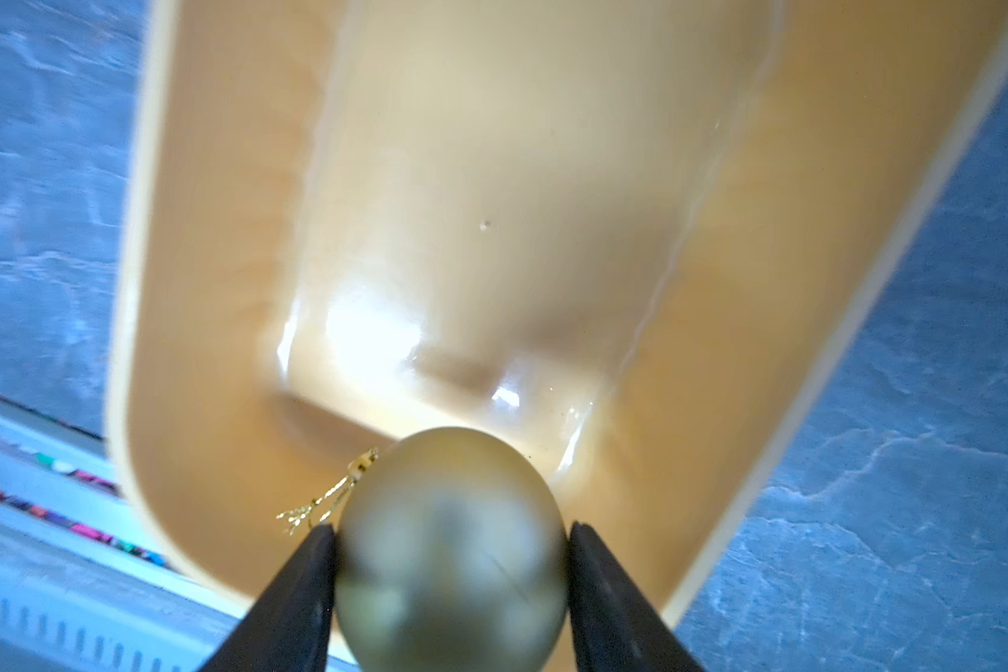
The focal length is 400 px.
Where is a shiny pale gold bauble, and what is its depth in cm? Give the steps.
Position in the image: (452, 536)
Opposite edges: (339, 560), (565, 560)
Size in pixels = 565 - 339 = 226 px
Physical size ≈ 4.8 cm
Depth = focal length · physical size / size in pixels = 400 · 4.8 / 226 = 8.5 cm
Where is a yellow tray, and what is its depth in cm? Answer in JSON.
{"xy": [548, 210], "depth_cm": 14.9}
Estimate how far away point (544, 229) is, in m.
0.150
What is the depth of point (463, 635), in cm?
7.8
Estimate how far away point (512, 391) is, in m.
0.166
